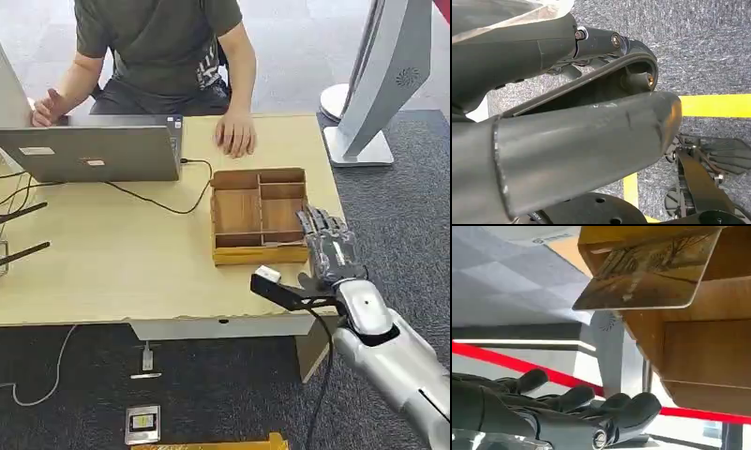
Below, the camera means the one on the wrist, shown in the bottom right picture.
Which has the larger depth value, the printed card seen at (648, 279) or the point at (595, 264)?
point at (595, 264)
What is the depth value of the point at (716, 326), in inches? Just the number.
9.6
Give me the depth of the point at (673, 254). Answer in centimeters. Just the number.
13.1
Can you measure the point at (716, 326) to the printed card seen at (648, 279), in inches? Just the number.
5.4
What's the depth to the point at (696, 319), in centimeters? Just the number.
25.0
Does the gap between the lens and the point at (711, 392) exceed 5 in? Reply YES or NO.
YES
